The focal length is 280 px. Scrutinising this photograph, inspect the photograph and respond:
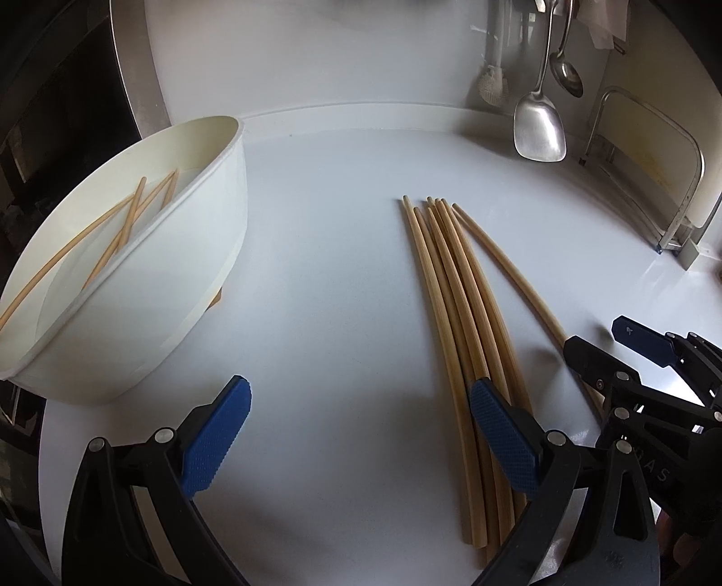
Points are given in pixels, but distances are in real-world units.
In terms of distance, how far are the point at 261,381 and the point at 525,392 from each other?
0.442 feet

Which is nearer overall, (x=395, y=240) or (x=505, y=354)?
(x=505, y=354)

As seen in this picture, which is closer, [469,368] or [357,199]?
[469,368]

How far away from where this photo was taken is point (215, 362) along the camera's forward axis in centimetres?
13.6

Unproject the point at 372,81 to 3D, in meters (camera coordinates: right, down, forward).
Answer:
(0.015, -0.293, 0.283)

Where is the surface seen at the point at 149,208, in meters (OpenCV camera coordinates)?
(-0.204, -0.090, 0.197)

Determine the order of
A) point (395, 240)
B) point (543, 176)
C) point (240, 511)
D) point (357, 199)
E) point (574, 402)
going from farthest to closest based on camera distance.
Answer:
1. point (543, 176)
2. point (357, 199)
3. point (395, 240)
4. point (574, 402)
5. point (240, 511)

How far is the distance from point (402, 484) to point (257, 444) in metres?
0.068

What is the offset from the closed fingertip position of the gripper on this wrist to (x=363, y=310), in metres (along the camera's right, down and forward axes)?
(0.001, -0.030, 0.025)

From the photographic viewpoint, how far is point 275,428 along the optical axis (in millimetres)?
116

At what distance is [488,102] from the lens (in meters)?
0.283

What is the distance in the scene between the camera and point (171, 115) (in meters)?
0.276

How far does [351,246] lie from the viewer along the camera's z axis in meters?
0.187

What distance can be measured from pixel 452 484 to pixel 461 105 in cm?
43.0

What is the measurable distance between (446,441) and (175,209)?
15.6 centimetres

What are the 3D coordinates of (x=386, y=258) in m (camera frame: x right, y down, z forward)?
(0.017, -0.028, 0.179)

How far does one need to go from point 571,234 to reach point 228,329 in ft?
0.948

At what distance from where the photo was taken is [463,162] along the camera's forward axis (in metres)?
0.269

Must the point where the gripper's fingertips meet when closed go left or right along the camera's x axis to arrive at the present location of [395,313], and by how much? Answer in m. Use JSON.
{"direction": "right", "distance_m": 0.019}

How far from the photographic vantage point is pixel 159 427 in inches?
4.35

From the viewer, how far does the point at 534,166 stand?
280 mm

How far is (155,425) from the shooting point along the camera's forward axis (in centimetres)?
11.1

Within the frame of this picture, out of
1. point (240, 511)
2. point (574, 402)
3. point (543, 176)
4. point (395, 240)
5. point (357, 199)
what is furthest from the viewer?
point (543, 176)

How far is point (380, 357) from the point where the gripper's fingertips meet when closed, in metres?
0.014

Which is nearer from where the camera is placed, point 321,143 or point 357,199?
point 357,199

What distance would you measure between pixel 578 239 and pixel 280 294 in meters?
0.259

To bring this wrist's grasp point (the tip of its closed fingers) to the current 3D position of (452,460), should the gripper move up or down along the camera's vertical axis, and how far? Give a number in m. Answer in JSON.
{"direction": "down", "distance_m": 0.037}
